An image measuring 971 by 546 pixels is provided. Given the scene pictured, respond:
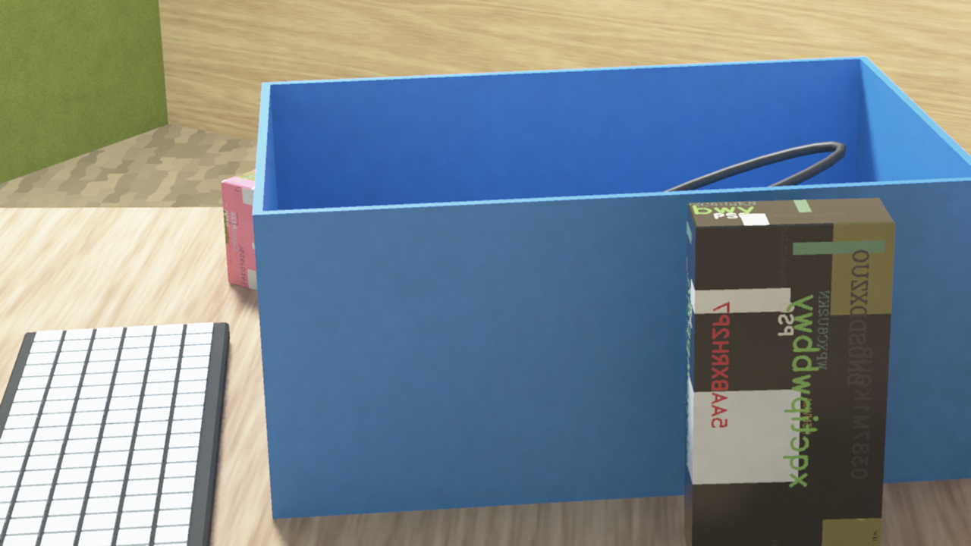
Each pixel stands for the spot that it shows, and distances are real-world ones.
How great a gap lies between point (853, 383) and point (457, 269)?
21.1cm

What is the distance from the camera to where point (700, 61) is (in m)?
4.138

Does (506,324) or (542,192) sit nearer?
(506,324)

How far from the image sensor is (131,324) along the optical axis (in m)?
1.368

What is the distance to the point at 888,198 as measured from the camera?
3.487ft

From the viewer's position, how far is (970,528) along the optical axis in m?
1.068

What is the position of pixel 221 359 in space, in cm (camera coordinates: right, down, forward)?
(-16.2, 5.3, 127.0)

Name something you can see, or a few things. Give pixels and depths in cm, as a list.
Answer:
- keyboard (113, 436): 116.0 cm

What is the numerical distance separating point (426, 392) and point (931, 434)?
10.75 inches

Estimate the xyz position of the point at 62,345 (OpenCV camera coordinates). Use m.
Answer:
(-0.265, 0.045, 1.298)

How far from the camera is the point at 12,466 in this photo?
1.125m

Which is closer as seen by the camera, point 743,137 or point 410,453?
point 410,453

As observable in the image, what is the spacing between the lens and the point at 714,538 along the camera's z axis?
1007 mm

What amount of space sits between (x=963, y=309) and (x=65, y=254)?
69.5 centimetres

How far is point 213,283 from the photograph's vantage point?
1.438 m

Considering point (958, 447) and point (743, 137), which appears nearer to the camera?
point (958, 447)

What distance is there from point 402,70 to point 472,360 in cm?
354.0

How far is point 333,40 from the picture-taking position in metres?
4.661
